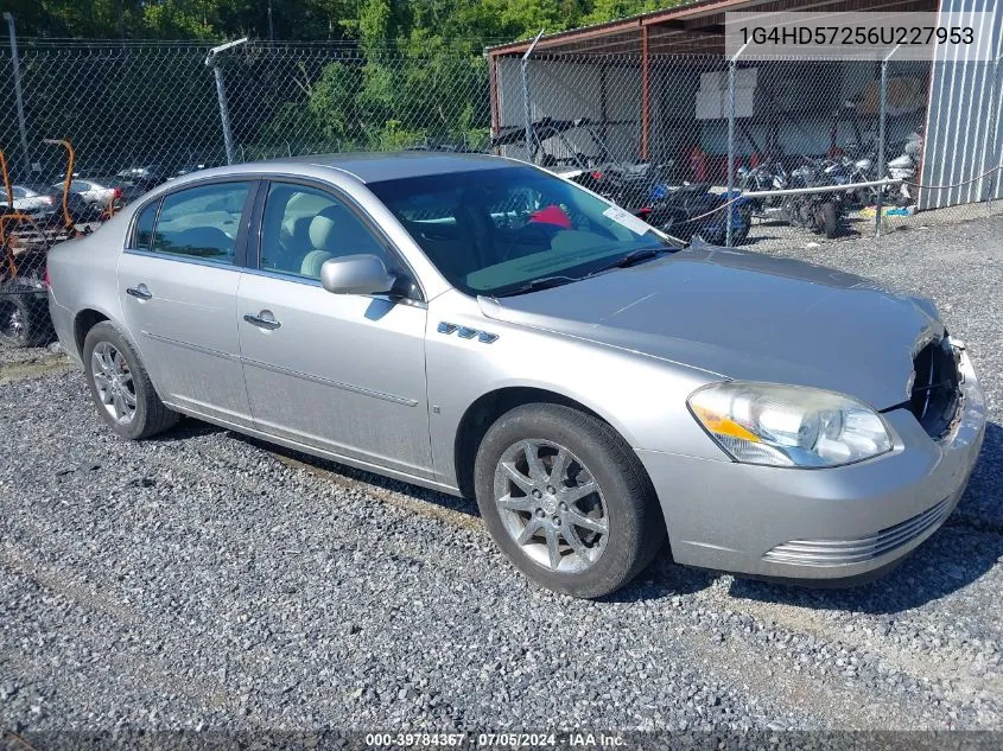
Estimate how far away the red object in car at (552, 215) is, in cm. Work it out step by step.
Edge pixels: (530, 216), (570, 224)
Physical span ~ 20.1 cm
Apparent span = sqrt((570 - 530)**2 + (224 - 216)**2) = 41 px
Focal length ~ 970 px
Depth = focal length * physical span / apparent span = 970 * 20.1 / 41 = 475.5 cm
